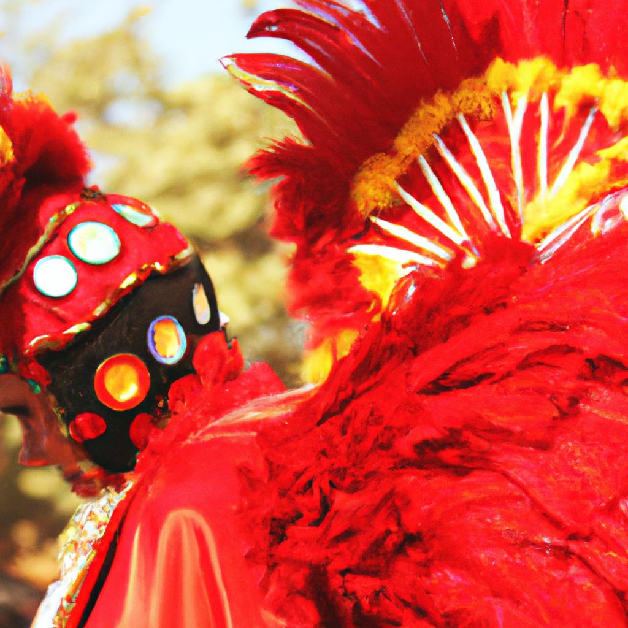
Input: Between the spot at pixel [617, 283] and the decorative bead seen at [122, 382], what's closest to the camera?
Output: spot at pixel [617, 283]
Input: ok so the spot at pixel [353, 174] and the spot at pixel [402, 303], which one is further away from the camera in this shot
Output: spot at pixel [353, 174]
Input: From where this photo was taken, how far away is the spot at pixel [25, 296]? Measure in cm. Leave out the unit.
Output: 79.6
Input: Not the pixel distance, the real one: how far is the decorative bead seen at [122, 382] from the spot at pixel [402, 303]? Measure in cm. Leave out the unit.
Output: 27.8
